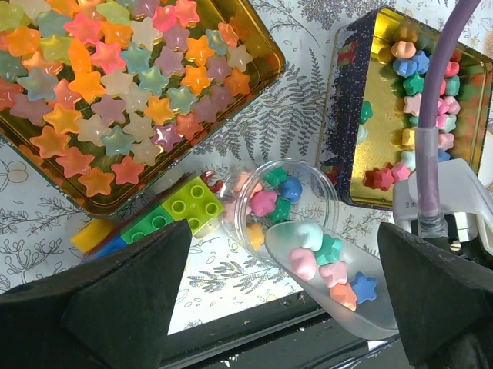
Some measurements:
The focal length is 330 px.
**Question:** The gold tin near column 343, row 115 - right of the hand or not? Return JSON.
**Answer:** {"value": true}

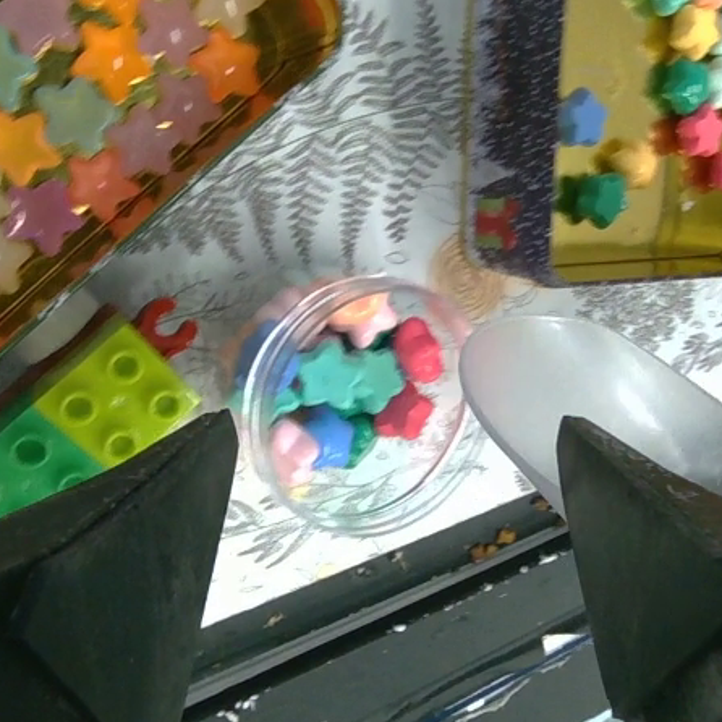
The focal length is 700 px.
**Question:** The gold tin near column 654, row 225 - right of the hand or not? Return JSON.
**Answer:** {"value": true}

